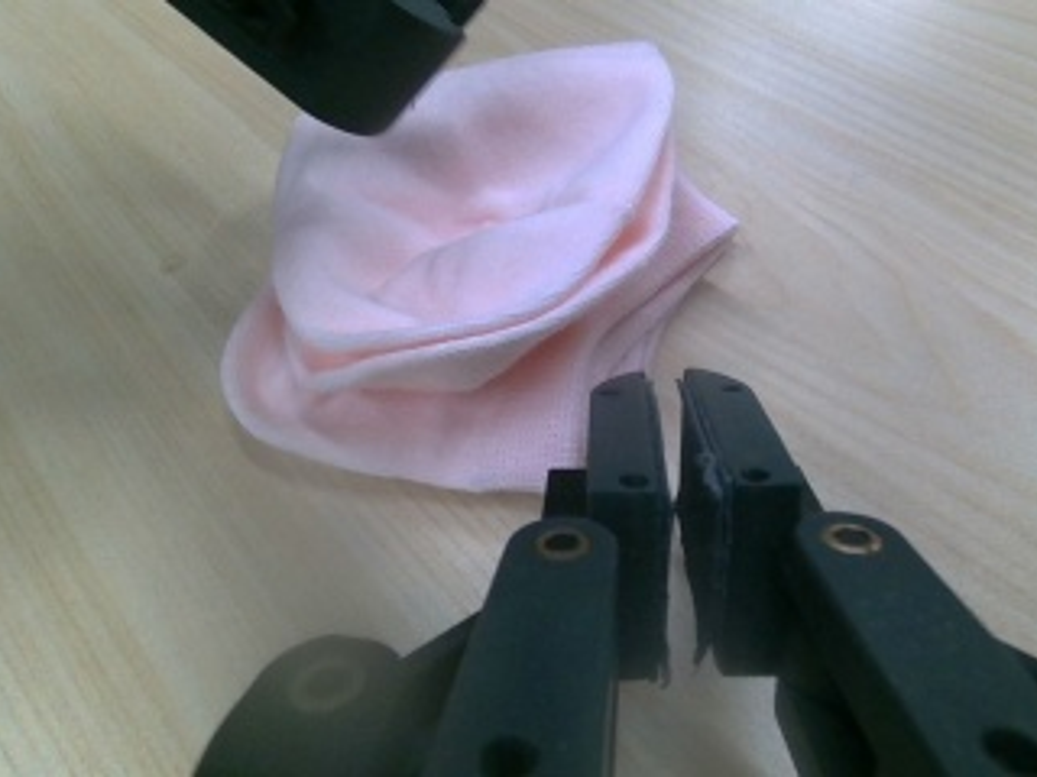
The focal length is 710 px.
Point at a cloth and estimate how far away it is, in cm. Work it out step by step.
Position in the image: (390, 390)
Opposite edges: (276, 190), (670, 309)
Size in the image = sqrt((670 - 276)^2 + (309 - 190)^2) = 412 px
Real size ≈ 7.8 cm
Distance = focal length * real size / size in the image = 710 * 7.8 / 412 = 13.4 cm
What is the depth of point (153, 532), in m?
0.12
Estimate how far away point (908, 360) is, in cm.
13.6
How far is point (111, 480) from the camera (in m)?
0.13
